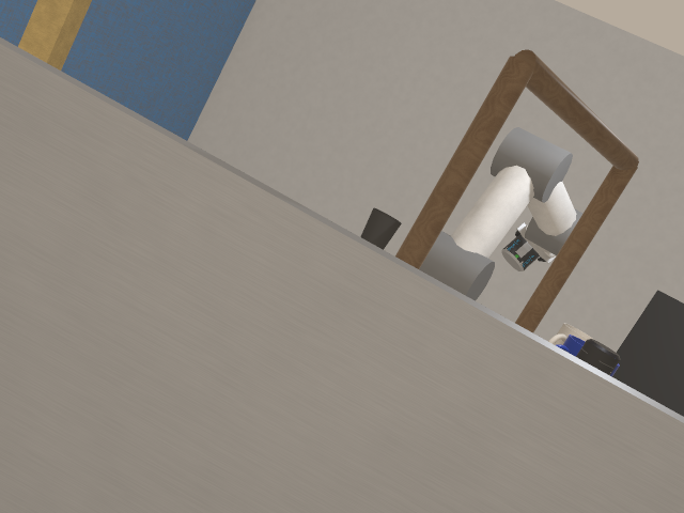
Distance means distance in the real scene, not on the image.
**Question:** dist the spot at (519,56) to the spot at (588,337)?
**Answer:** 867 mm

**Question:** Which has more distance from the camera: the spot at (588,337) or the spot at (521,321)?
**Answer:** The spot at (588,337)

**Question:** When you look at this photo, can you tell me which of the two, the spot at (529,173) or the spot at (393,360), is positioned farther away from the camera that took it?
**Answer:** The spot at (529,173)

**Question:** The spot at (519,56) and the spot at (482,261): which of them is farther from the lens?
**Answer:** The spot at (482,261)

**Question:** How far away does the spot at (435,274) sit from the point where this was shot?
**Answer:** 1139 mm

